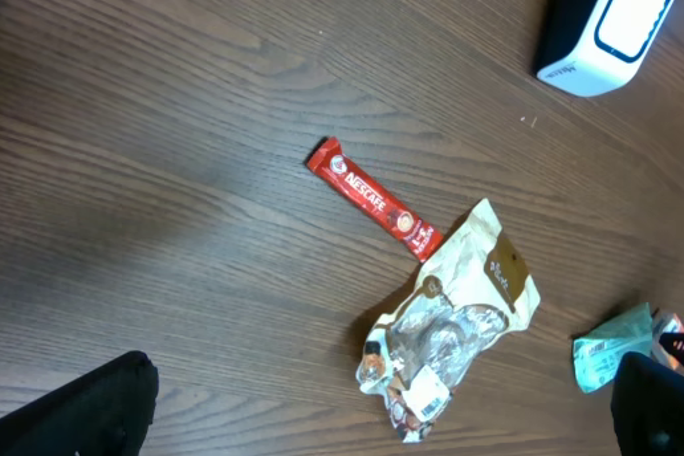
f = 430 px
In reality, the white label near (x=427, y=394) is four centimetres wide.
Between the white box scanner near (x=607, y=16) and the white label near (x=427, y=394), the distance is thirty-nine centimetres.
